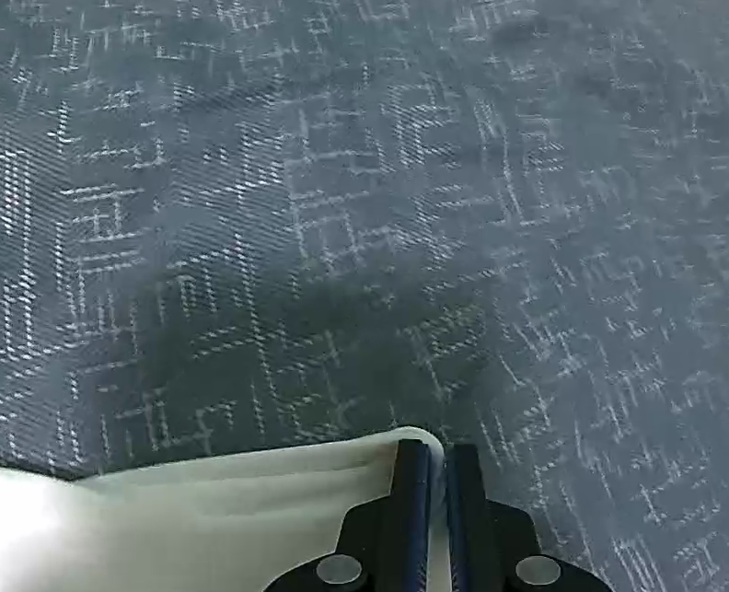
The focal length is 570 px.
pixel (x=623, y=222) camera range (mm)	162
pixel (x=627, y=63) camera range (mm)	195
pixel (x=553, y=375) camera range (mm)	134
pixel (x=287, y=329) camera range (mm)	118
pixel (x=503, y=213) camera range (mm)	147
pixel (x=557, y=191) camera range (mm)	157
